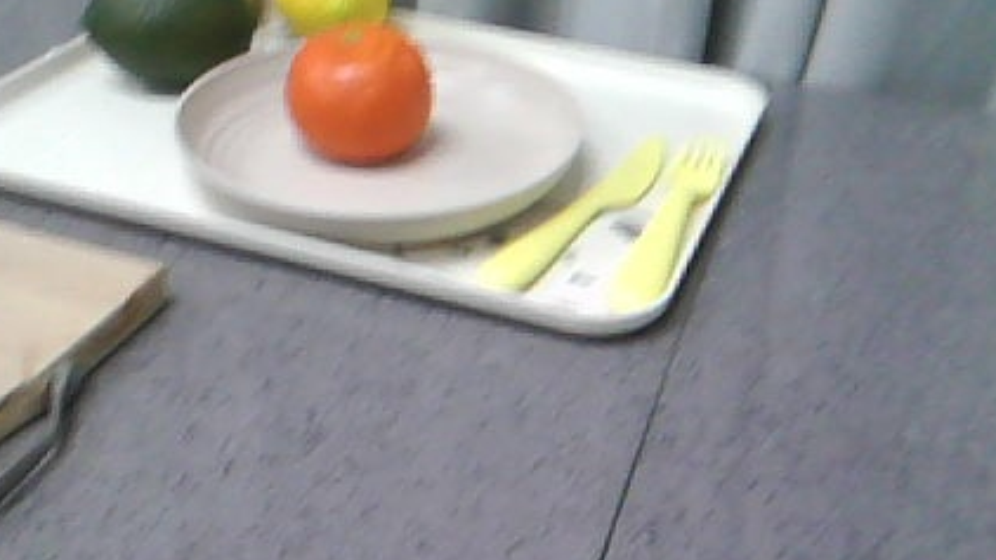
Prompt: Is the orange at (357, 81) more than 3 cm in width? (yes/no)
Response: Yes.

